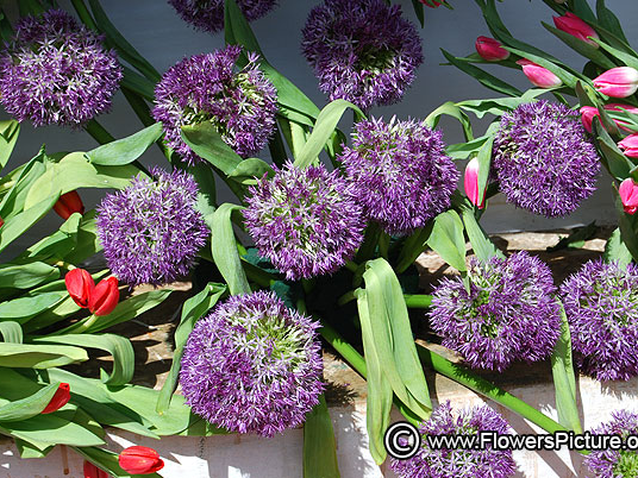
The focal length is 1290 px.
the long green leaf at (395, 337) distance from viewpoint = 4.6 ft
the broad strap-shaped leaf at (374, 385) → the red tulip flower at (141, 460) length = 0.8 ft
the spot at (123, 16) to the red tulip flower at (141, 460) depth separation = 1.5 ft
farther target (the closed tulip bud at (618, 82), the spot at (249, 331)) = the closed tulip bud at (618, 82)
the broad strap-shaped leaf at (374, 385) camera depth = 4.5 ft
